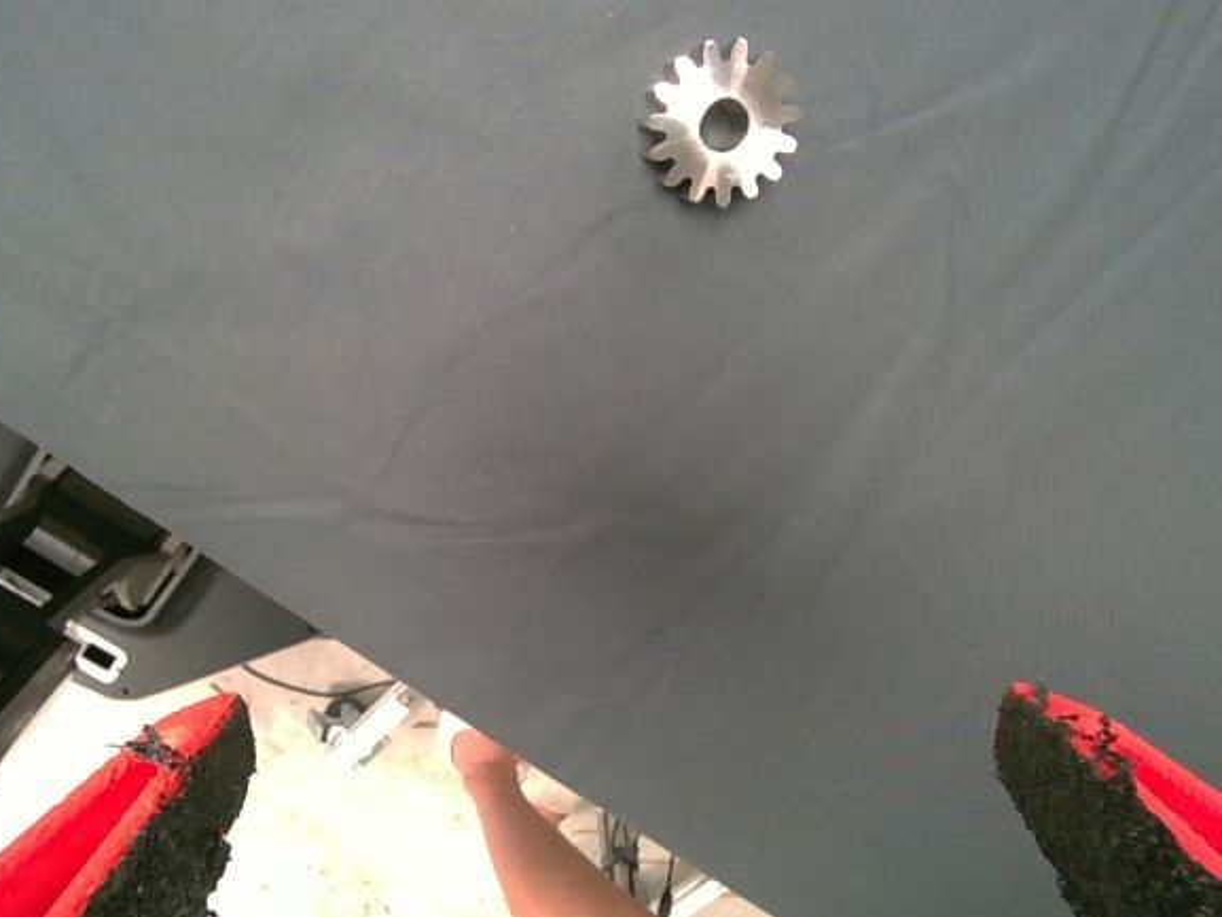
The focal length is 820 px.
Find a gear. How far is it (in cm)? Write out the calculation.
Position in the image: (744, 90)
Endpoints: (666, 160), (788, 79)
Span in pixels = sqrt((788 - 666)^2 + (160 - 79)^2) = 146 px
Real span ≈ 4.5 cm
Depth = focal length * real span / span in pixels = 820 * 4.5 / 146 = 25.3 cm
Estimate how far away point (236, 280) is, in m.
0.297
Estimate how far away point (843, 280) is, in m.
0.305
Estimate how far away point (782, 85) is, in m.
0.259
